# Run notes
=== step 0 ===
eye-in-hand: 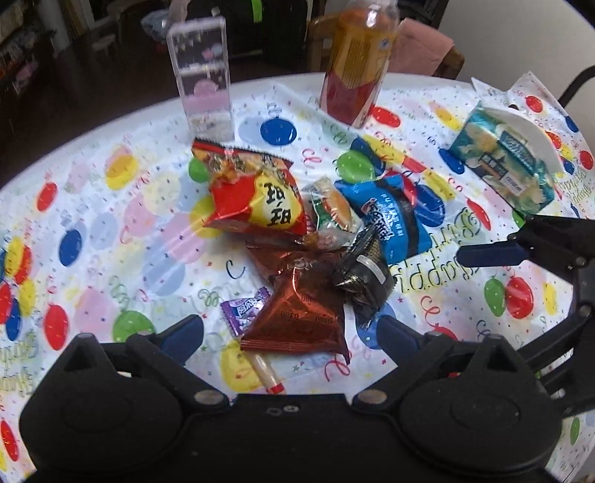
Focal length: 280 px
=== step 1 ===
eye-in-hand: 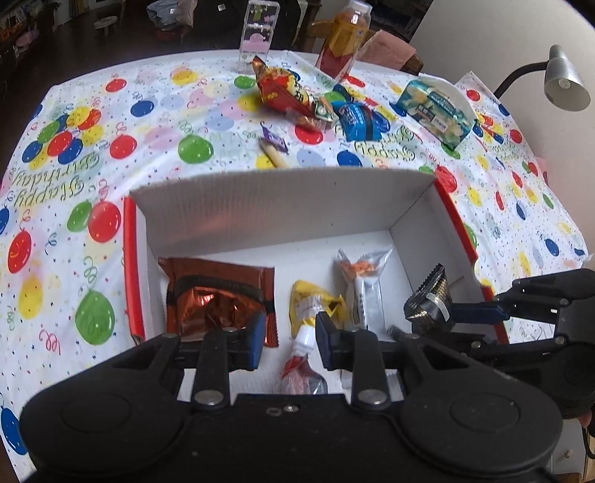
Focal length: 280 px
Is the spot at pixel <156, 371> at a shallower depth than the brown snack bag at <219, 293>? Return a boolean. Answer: true
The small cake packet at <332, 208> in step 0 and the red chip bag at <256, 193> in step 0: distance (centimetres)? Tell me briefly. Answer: They're about 6.9 cm apart.
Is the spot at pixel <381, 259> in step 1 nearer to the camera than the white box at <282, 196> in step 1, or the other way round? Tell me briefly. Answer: The white box at <282, 196> in step 1, it seems.
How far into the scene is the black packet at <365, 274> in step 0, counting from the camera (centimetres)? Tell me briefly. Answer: Somewhere near 19.6 cm.
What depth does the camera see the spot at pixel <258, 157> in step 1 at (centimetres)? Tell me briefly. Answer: I'd say 33.9 cm.
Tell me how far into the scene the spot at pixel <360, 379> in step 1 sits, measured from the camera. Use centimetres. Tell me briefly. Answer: Maybe 6.8 cm.
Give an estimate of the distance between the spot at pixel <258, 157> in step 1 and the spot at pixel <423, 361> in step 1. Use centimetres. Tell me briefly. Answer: approx 31.9 cm
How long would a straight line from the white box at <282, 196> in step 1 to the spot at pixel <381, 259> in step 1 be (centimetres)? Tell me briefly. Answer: About 11.7 cm.
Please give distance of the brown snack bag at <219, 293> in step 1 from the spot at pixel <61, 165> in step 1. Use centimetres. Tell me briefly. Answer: The distance is about 30.0 cm.
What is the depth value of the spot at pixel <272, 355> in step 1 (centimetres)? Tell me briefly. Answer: Its depth is about 24.2 cm.
